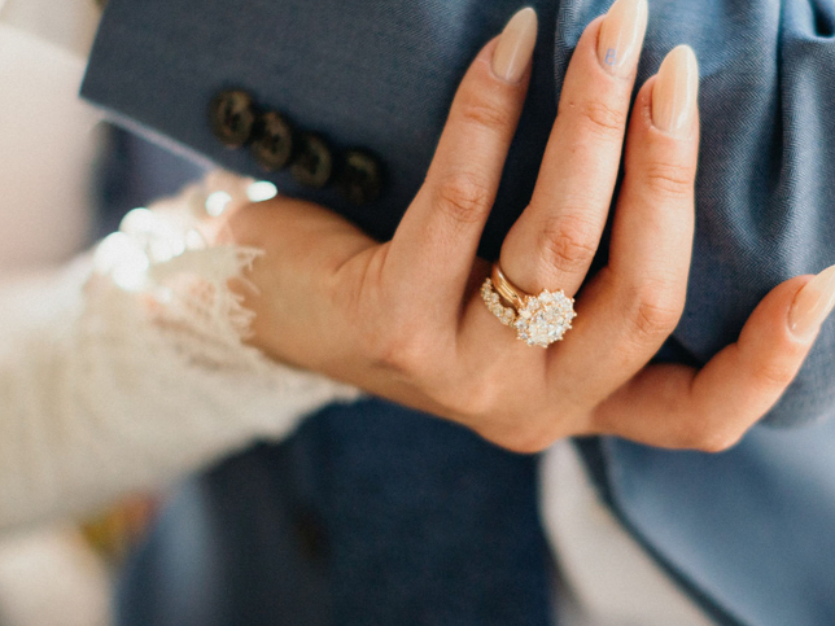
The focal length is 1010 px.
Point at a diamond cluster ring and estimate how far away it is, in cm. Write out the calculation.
Location: (529, 309)
Edges: (482, 285), (565, 329)
Span in the image = sqrt((565 - 482)**2 + (329 - 285)**2) = 94 px
True span ~ 2.3 cm
Distance from the camera = focal length * true span / span in the image = 1010 * 2.3 / 94 = 24.7 cm
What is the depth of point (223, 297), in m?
0.279
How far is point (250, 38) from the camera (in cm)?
25.1
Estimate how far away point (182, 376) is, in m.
0.311
